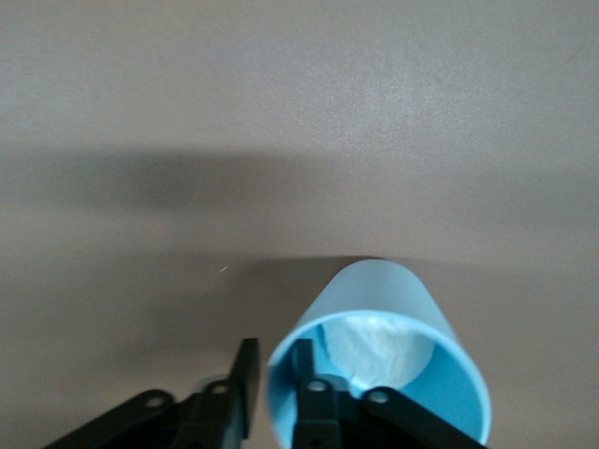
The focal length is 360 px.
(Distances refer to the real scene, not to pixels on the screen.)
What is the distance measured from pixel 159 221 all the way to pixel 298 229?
0.241 feet

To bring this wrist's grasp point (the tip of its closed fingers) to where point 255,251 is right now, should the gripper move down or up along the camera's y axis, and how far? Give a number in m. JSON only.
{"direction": "up", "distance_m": 0.046}

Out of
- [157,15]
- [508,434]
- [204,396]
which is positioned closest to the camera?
[204,396]

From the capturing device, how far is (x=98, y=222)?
191mm

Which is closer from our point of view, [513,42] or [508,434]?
[513,42]

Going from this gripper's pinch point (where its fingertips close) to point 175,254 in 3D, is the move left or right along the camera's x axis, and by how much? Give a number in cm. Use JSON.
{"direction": "left", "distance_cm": 5.7}

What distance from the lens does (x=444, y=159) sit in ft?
0.604

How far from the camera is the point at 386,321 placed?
0.592 feet

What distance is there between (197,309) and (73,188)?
0.091 meters

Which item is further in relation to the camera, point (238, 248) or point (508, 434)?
point (508, 434)

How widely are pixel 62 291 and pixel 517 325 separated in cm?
25.8

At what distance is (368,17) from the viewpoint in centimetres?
16.9

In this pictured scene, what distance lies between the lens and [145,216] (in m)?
0.190

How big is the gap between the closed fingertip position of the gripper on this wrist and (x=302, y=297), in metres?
0.043

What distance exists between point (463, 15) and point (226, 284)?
0.588 feet

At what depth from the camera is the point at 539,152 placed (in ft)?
0.603

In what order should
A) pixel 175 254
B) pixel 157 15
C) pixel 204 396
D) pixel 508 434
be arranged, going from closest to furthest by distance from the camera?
pixel 204 396
pixel 157 15
pixel 175 254
pixel 508 434

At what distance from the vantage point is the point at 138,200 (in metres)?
0.188

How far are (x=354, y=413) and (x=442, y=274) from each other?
4.39 inches

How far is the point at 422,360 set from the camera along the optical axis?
17.5 cm

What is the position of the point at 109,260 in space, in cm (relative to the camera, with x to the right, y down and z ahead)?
(-10.4, 1.9, 19.6)

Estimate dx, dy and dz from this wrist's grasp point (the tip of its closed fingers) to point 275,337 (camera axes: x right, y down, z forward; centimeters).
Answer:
(-0.4, 0.4, 4.2)

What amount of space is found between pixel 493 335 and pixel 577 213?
0.080 metres

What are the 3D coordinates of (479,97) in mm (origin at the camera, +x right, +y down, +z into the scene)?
(88, -63, 177)

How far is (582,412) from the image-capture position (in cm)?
21.9

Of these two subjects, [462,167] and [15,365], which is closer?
[462,167]

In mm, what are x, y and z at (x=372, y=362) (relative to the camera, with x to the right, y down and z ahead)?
(35, 68, 180)
